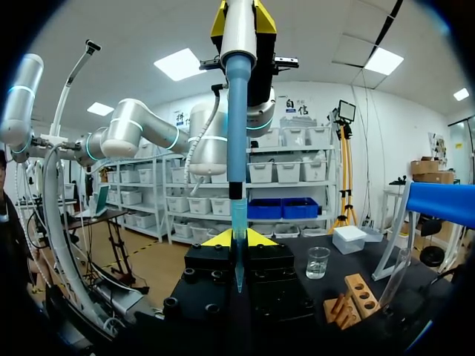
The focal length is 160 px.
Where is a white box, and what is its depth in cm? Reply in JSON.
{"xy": [200, 205], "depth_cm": 202.1}
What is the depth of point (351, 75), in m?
1.723
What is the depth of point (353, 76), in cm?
171.7
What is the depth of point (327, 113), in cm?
212.3
